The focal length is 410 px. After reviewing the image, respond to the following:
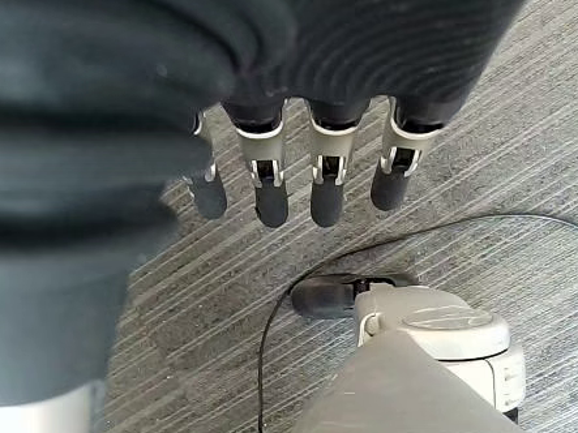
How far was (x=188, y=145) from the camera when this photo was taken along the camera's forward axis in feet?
0.236

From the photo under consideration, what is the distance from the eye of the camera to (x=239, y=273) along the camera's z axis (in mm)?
639

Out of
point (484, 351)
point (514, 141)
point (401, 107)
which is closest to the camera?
point (401, 107)

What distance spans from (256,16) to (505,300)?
615 mm

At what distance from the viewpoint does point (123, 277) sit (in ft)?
0.226

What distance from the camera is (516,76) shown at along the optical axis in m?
0.606

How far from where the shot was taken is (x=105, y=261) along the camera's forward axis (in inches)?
2.46

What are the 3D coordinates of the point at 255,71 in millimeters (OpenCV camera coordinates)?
(-7, -28, 85)

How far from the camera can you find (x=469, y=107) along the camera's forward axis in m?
0.612

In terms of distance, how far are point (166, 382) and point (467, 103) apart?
2.045 feet

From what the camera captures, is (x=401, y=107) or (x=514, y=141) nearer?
(x=401, y=107)

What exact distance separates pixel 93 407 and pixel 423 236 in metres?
0.570

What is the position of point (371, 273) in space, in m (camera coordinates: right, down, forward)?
(0.124, 0.085, 0.609)

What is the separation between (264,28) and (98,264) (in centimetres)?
4.5

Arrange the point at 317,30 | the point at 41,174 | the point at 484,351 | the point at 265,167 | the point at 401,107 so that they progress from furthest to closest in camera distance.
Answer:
the point at 484,351, the point at 265,167, the point at 401,107, the point at 317,30, the point at 41,174

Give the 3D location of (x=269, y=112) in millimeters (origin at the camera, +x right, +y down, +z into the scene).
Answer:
(-6, -30, 125)

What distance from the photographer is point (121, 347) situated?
657mm

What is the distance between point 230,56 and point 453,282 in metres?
0.586

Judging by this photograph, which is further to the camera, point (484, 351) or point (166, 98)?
point (484, 351)

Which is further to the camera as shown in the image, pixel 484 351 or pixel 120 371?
pixel 120 371

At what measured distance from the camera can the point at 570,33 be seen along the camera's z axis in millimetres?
600

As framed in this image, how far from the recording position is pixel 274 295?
0.627m

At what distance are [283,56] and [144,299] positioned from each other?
2.111ft
